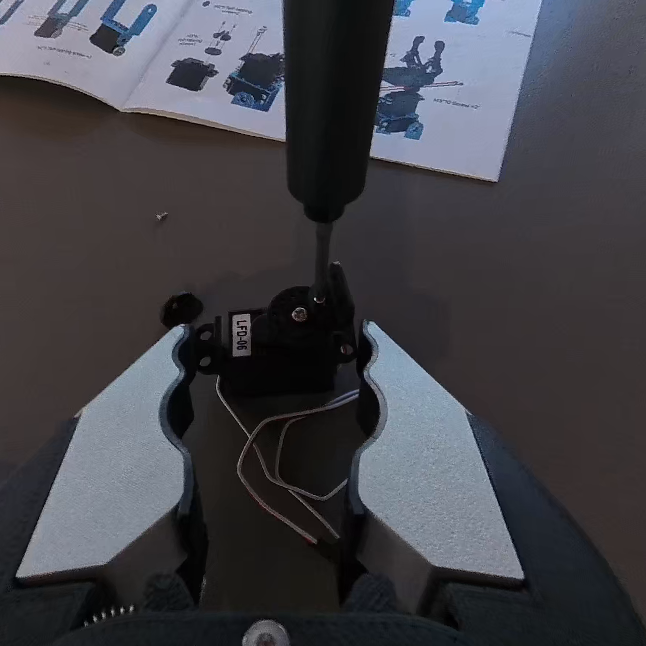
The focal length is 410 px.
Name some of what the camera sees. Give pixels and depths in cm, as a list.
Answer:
- open instruction booklet (162, 11): 27.0 cm
- grey table (58, 325): 17.6 cm
- loose screw (162, 215): 20.4 cm
- screwdriver (339, 36): 6.5 cm
- silver screw (298, 312): 12.4 cm
- small black servo motor (276, 351): 12.8 cm

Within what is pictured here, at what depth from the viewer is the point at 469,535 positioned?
0.219 feet

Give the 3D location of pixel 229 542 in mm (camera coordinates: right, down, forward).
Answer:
(-35, 80, 136)

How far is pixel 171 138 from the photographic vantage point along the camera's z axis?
0.228 metres

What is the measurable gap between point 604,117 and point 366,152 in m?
0.207

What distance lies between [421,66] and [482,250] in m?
0.123

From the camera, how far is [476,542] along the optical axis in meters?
0.066

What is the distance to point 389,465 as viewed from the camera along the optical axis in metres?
0.079

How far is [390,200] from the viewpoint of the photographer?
208 mm

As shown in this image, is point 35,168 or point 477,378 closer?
point 477,378

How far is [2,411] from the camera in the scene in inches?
6.17

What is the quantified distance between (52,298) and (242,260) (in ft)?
0.305

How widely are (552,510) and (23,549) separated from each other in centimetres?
8.9

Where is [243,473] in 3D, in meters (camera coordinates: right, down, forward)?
(-0.032, 0.059, 0.147)

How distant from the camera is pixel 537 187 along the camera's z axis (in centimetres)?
21.1

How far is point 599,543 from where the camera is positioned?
14.1cm
